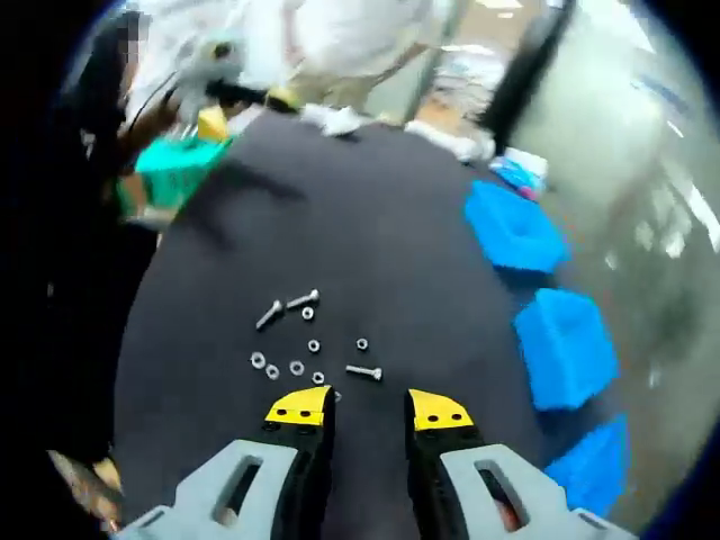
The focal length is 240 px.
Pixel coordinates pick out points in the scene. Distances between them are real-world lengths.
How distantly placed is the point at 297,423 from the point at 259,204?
0.717ft

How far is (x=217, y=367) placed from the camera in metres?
0.13

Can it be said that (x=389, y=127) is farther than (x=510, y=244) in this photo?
Yes

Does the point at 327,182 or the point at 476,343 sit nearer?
the point at 476,343

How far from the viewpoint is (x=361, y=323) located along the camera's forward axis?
0.18 meters

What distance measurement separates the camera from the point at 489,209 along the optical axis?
271 millimetres

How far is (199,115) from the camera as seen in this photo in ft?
0.43

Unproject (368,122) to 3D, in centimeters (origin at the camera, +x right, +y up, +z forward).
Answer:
(-0.8, 35.8, 46.6)

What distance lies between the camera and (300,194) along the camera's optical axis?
0.25 metres

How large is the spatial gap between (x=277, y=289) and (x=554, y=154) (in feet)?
2.31

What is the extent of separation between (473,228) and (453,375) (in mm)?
213

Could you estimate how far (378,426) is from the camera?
0.14 metres

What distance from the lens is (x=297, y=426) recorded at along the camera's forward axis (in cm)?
7.1

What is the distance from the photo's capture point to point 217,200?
0.21m

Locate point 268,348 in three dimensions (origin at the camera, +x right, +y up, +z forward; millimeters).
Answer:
(-71, -49, 147)

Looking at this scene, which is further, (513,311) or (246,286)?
(513,311)

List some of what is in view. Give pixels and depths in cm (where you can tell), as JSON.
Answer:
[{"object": "dark table", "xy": [371, 248], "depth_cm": 22.9}, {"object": "green basket", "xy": [180, 169]}]
